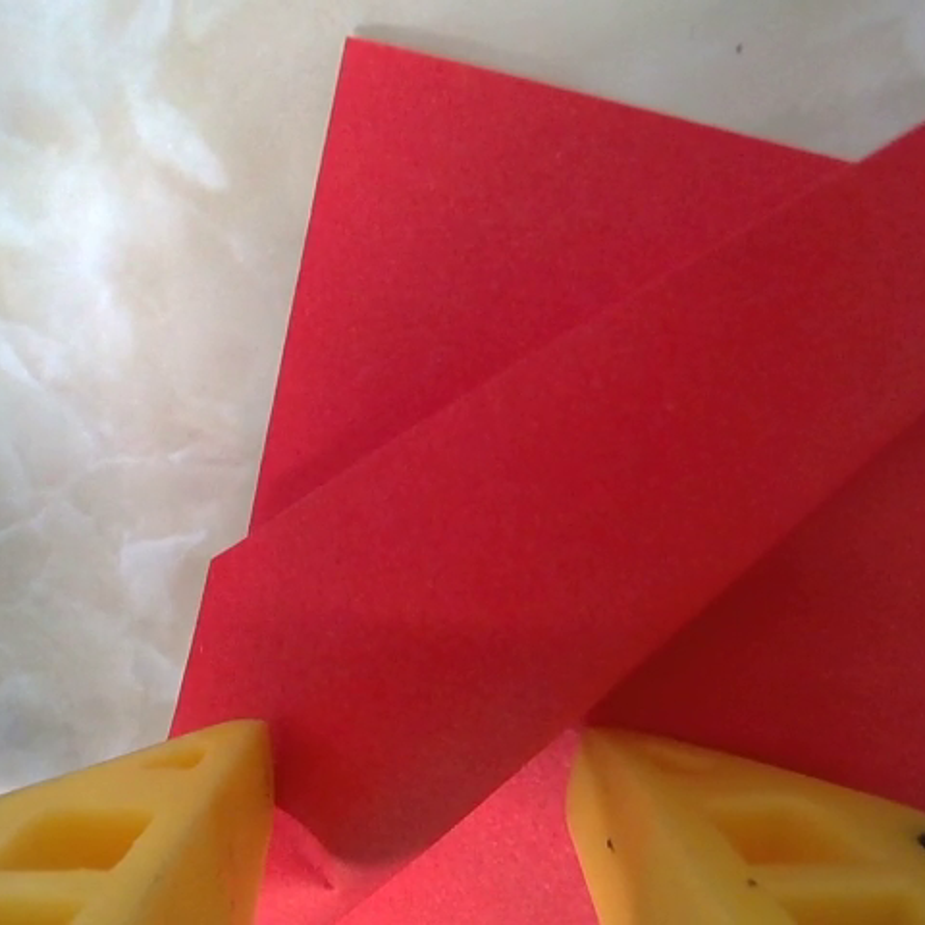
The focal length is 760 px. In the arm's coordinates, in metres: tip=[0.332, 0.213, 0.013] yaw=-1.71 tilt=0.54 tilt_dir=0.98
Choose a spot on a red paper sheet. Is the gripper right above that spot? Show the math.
Red paper sheet: pixel (434, 611)
Spot straight below the gripper: (433, 757)
Offset right in the picture ~ 0.000 m
Offset up in the picture ~ 0.020 m
Picture right, in the arm's axes = (cos(yaw), sin(yaw)) = (cos(-1.71), sin(-1.71)) = (-0.139, -0.990)
Picture up, in the arm's axes = (-sin(yaw), cos(yaw)) = (0.990, -0.139)
Move = offset right * picture right + offset up * picture up = 0.000 * (-0.139, -0.990) + 0.020 * (0.990, -0.139) = (0.020, -0.003) m
Goal = tip + move = (0.332, 0.213) + (0.020, -0.003) = (0.352, 0.210) m
Length of the move = sqrt(0.020**2 + (-0.003)**2) = 0.02022 m
Lined up (within 0.02 m)? 0.02022 >= 0.02, so no
